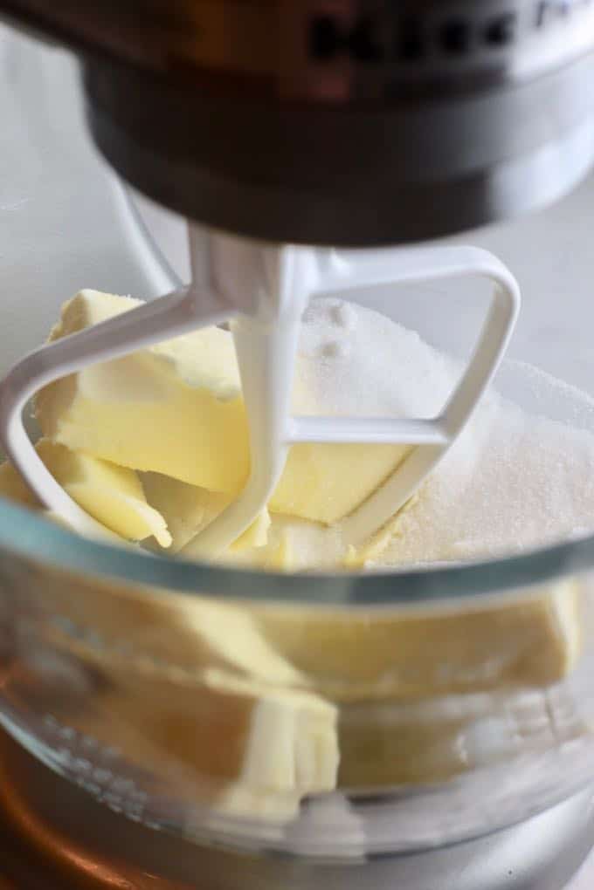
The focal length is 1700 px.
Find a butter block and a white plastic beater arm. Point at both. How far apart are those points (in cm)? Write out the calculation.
Butter block: at (196, 418), depth ≈ 45.2 cm
White plastic beater arm: at (464, 391), depth ≈ 46.1 cm
Gap across the image ≈ 7.2 cm
Depth gap = 46.1 - 45.2 = 0.9 cm
Straight-line distance = √(gap across the image² + depth gap²) = √(7.2² + 0.9²) = 7.3 cm
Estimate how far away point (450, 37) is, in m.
0.282
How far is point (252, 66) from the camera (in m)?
0.285
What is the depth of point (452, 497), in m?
0.495
